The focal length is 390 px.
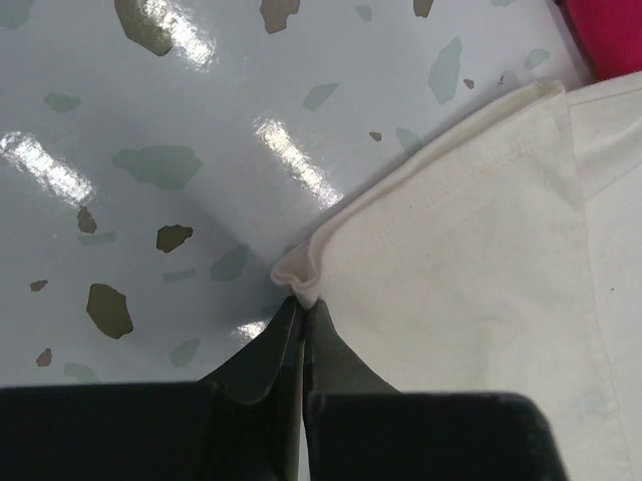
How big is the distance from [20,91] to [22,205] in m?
0.03

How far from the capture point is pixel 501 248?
0.17m

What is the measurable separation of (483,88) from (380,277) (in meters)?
0.08

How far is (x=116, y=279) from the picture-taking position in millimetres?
128

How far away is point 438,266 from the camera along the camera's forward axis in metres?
0.16

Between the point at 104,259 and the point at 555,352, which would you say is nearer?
the point at 104,259

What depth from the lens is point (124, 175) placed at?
0.12m

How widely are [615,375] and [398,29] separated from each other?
23.8 centimetres

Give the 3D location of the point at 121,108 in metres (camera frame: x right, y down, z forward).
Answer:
(-0.060, -0.040, 0.114)

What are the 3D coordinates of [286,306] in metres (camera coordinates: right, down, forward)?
(-0.014, 0.021, 0.133)

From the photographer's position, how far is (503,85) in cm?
15.1

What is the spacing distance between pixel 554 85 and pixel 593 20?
0.076ft

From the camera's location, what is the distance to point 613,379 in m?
0.23

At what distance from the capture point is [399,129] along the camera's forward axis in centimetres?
14.3

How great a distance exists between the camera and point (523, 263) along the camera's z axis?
0.17 m

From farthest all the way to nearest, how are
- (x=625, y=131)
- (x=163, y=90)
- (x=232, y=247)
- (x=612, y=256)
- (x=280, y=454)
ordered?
(x=612, y=256) → (x=625, y=131) → (x=232, y=247) → (x=163, y=90) → (x=280, y=454)

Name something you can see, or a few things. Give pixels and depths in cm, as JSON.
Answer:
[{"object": "cream-white t-shirt", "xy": [472, 230], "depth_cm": 16.2}]

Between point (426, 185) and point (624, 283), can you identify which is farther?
point (624, 283)
